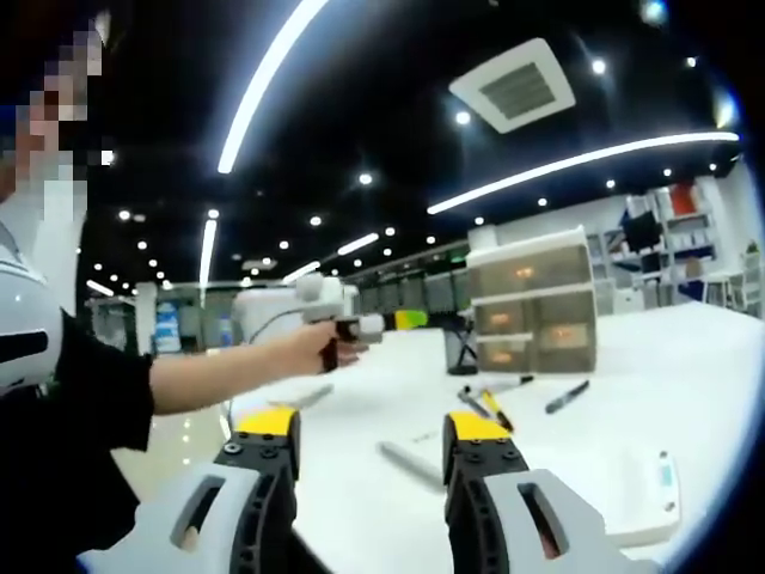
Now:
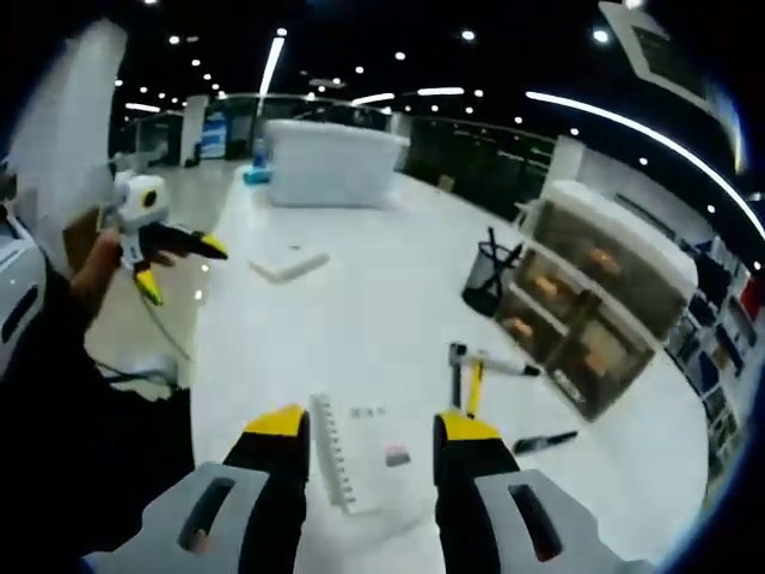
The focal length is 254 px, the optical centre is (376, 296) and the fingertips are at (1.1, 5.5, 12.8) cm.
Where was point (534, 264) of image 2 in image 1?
[485, 313]
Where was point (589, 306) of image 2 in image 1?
[533, 307]
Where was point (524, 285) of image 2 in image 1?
[486, 331]
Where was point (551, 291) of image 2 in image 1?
[504, 319]
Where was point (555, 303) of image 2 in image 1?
[511, 324]
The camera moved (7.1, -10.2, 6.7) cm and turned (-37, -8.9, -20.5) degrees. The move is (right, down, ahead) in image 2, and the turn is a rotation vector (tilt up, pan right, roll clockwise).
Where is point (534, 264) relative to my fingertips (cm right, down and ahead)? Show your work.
Match in image 1: (485, 313)
Lens distortion: too large to triangulate
Depth by eye ≈ 28.2 cm
Right of the camera ≈ 20.7 cm
Down from the camera ≈ -4.1 cm
From the fingertips = (right, down, depth) - fingertips = (20.7, -4.1, 28.2) - (1.1, 5.5, 12.8) = (19.6, -9.6, 15.4) cm
Between the fingers? no
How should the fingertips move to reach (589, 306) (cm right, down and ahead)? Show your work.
Match in image 1: (533, 307)
Lens distortion: too large to triangulate
Depth by eye ≈ 21.6 cm
Right of the camera ≈ 24.8 cm
Down from the camera ≈ 1.2 cm
From the fingertips = (right, down, depth) - fingertips = (24.8, 1.2, 21.6) - (1.1, 5.5, 12.8) = (23.7, -4.3, 8.8) cm
Between the fingers? no
